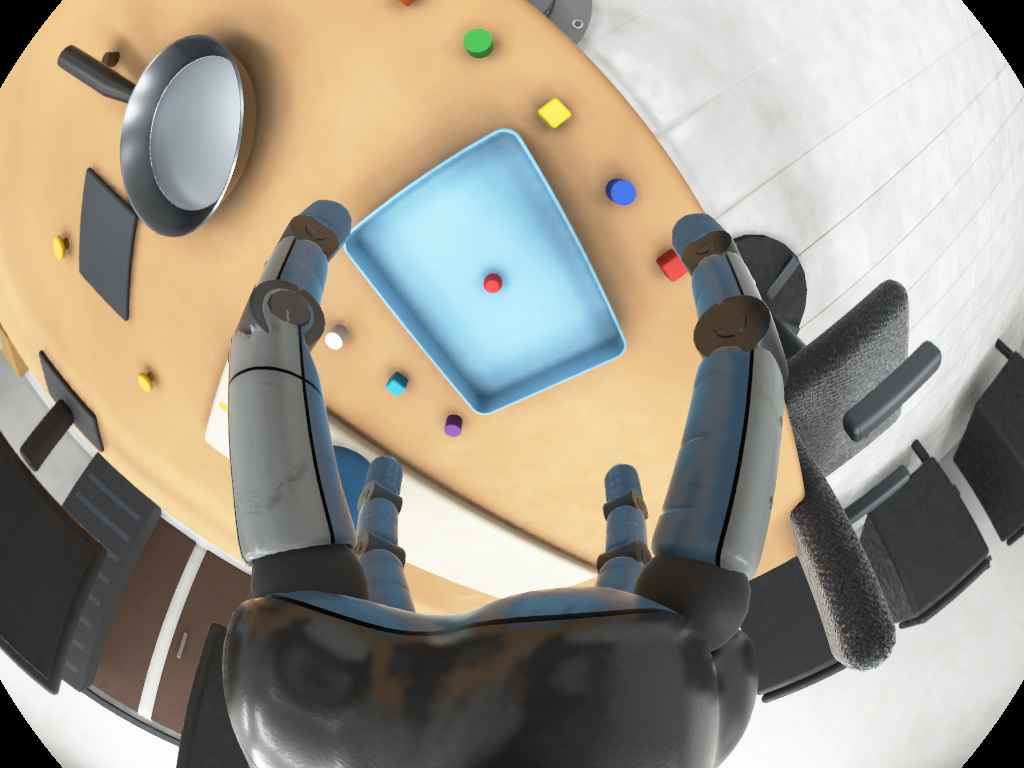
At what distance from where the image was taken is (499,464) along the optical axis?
0.336 m

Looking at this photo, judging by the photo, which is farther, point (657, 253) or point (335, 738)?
point (657, 253)

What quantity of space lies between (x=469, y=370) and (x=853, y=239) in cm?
150.7

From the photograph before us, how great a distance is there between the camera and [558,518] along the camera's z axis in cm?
39.6

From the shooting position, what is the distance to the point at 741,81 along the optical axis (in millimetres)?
585

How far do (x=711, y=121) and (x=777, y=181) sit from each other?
0.963 ft

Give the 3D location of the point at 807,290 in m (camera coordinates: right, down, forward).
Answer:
(1.083, -0.343, 0.960)

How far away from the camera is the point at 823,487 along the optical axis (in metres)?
0.396

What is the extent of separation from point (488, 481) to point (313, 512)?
0.320 m

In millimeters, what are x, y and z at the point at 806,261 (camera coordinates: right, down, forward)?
(1030, -429, 895)

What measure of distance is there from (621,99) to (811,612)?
2983 mm

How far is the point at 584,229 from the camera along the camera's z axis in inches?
8.03

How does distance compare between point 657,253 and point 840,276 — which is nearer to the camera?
point 657,253

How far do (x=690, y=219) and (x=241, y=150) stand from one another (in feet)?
0.799

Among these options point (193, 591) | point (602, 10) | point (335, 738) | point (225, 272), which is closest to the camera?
point (335, 738)

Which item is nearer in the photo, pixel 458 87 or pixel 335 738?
pixel 335 738

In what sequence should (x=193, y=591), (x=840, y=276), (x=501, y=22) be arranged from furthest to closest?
(x=193, y=591) → (x=840, y=276) → (x=501, y=22)

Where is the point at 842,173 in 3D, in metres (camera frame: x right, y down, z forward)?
(1.121, -0.714, 0.678)

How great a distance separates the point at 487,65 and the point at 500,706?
0.238 m

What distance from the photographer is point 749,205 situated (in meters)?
0.815

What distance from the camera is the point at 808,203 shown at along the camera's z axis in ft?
2.535

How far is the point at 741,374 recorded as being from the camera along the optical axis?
0.053 meters

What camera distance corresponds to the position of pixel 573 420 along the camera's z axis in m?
0.300
